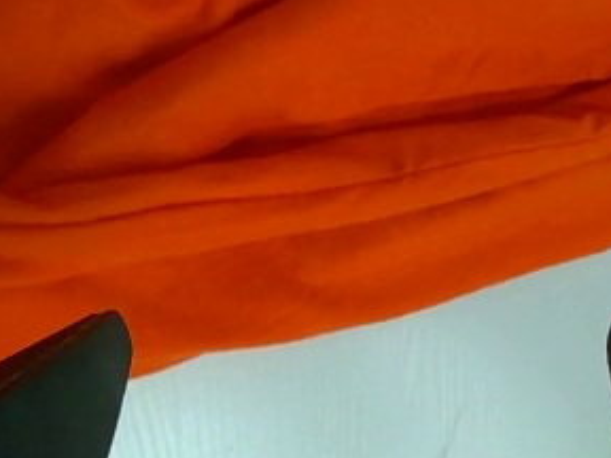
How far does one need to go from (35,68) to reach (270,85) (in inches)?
2.35

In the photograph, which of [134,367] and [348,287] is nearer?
[134,367]

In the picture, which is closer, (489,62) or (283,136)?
(283,136)

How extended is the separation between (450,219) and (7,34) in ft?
0.536

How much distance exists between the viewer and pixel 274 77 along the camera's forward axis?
22.3 centimetres

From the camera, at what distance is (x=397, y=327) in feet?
1.060

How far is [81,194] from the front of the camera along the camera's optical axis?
206 mm

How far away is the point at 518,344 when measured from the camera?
1.219 ft

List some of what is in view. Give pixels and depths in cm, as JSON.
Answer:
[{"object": "shirt", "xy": [285, 73], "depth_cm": 22.4}]

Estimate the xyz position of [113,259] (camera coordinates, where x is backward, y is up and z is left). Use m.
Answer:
(-0.216, -0.008, 0.048)

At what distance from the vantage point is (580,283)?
0.380 meters

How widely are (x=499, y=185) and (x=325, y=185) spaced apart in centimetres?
7.7

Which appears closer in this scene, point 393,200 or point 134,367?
point 134,367

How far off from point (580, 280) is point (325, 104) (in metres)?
0.190

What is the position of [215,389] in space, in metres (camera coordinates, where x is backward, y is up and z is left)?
(-0.285, -0.054, 0.030)

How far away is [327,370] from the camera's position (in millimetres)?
310

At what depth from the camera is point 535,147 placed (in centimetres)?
29.2

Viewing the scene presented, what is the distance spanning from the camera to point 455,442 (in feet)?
1.222
